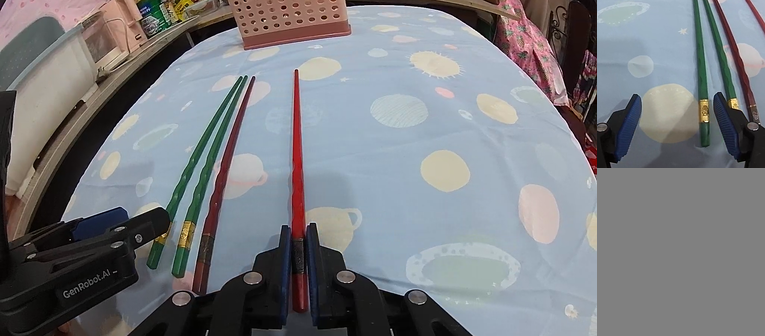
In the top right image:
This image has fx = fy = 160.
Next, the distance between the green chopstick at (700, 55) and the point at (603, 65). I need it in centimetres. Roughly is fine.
Around 10 centimetres.
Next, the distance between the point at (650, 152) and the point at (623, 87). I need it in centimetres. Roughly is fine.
Around 6 centimetres.
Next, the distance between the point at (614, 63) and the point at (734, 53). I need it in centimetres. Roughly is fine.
Around 12 centimetres.
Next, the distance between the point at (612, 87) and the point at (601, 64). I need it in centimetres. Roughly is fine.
Around 3 centimetres.
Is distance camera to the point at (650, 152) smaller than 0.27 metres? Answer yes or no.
yes
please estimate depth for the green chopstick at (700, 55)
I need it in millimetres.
Roughly 152 millimetres.
